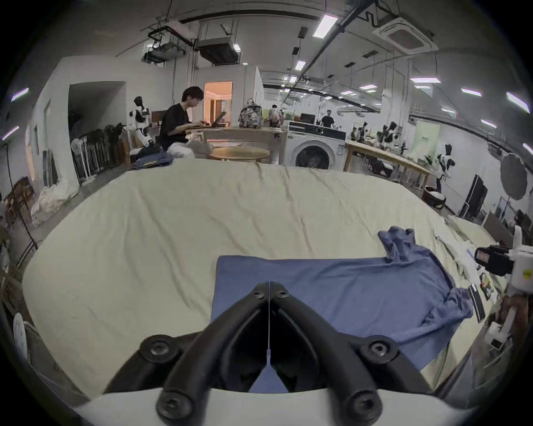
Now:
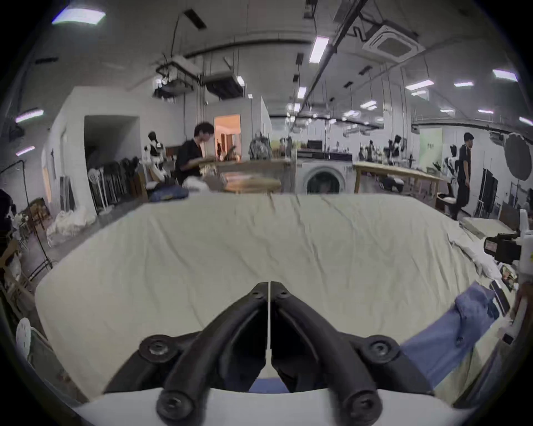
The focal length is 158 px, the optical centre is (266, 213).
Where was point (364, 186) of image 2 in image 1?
[353, 166]
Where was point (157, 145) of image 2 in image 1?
[143, 110]
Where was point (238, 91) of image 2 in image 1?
[232, 58]
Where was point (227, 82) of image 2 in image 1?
[222, 47]
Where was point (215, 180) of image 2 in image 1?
[201, 145]
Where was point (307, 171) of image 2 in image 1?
[297, 144]
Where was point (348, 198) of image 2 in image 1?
[338, 176]
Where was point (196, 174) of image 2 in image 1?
[181, 140]
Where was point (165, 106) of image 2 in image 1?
[155, 71]
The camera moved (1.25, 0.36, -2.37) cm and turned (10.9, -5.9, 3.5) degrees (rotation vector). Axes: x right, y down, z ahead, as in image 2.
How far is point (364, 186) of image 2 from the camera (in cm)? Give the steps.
Same point in image 1: (353, 166)
Lens distortion: too large to triangulate
Depth ≈ 423.9 cm
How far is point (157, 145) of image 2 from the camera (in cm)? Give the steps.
Same point in image 1: (143, 110)
Lens distortion: too large to triangulate
Depth ≈ 287.0 cm
